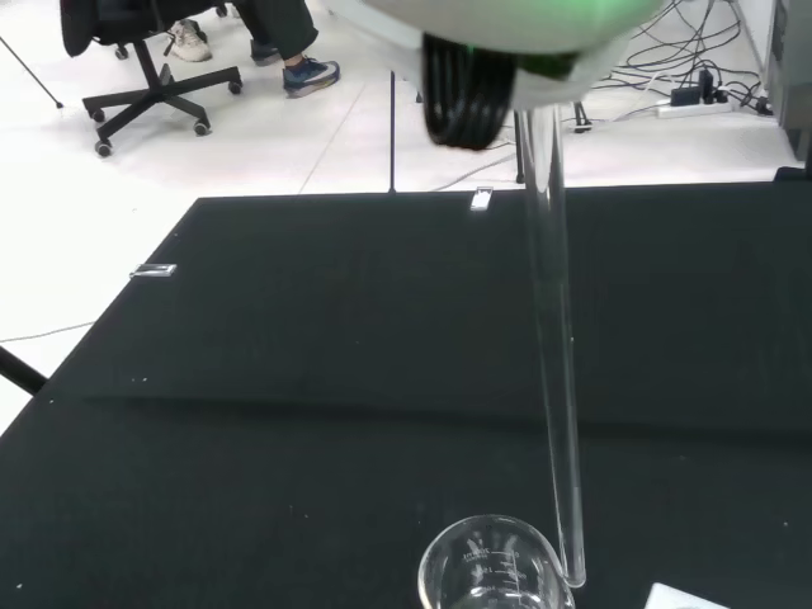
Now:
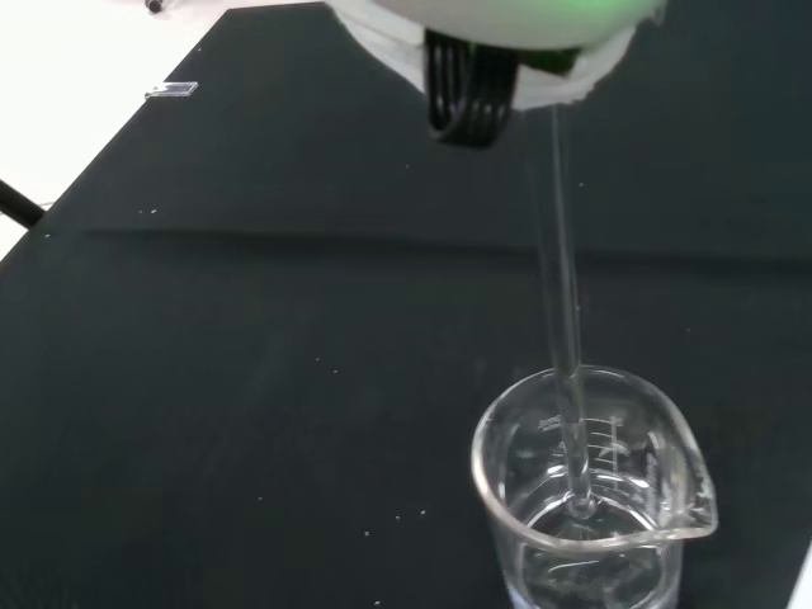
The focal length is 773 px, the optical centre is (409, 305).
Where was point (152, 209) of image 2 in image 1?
[143, 378]
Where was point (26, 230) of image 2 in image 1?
[31, 396]
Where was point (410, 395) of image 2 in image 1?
[365, 534]
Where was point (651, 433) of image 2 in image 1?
[533, 560]
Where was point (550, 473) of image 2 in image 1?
[472, 594]
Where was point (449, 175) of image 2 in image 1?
[390, 349]
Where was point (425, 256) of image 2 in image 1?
[373, 418]
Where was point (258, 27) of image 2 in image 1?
[225, 215]
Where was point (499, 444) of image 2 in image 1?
[435, 573]
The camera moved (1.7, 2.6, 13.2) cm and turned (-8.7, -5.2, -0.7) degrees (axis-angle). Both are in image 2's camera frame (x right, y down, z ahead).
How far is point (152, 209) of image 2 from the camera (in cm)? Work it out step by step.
Same point in image 1: (143, 378)
Lens distortion: small
Without the rotation = (143, 378) rotated by (8.7, 5.2, 0.7) degrees = (220, 257)
Disparity in x = 220 - 152 = 68 px
Pixels from centre = 220 - 409 = -189 px
Depth = (focal length × move right - pixels from centre × move ahead) / disparity = (773 × 1.7 - (-189) × 13.2) / 68 = (1314.1 - (-2494.8)) / 68 = 3808.9 / 68 = 56.0 cm
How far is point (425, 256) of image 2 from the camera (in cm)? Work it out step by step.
Same point in image 1: (373, 418)
Lens distortion: small
Without the rotation = (373, 418) rotated by (8.7, 5.2, 0.7) degrees = (443, 300)
Disparity in y = 300 - 256 = 44 px
Pixels from centre = 300 - 305 = -5 px
Depth = (focal length × move down - pixels from centre × move ahead) / disparity = (773 × 2.6 - (-5) × 13.2) / 44 = (2009.8 - (-66)) / 44 = 2075.8 / 44 = 47.2 cm
